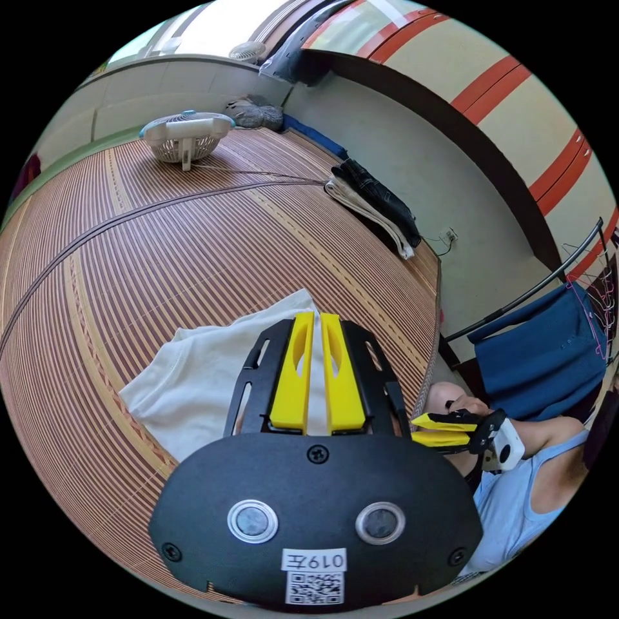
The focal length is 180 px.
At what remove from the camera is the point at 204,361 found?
32.0 cm

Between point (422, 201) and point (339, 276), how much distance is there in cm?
207.7

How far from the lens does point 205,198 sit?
563mm

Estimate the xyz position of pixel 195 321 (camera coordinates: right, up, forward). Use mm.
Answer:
(-277, -16, 373)

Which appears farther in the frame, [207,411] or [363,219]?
[363,219]

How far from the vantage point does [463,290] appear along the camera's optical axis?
6.509 ft

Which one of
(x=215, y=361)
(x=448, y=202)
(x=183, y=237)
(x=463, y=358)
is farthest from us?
(x=463, y=358)

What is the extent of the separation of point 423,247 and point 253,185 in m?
1.673

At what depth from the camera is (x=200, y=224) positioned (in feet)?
1.636

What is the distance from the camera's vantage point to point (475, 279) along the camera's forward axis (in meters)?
1.829

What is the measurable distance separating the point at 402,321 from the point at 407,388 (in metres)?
0.306

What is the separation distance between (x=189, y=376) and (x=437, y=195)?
8.863ft

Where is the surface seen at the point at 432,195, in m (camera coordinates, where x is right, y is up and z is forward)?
(1.448, 1.463, 1.651)

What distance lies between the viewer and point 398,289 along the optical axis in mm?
901

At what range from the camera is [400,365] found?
25.73 inches

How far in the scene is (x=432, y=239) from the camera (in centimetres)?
193.5

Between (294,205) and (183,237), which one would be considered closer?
(183,237)

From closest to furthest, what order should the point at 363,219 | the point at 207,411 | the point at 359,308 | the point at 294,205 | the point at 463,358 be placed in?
1. the point at 207,411
2. the point at 359,308
3. the point at 294,205
4. the point at 363,219
5. the point at 463,358

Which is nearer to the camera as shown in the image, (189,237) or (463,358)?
(189,237)

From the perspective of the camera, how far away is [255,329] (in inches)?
15.85

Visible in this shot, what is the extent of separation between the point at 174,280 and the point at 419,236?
127.8 cm

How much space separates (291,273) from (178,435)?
52.8 cm

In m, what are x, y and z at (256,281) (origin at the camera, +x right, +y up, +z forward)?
(-0.168, 0.096, 0.506)
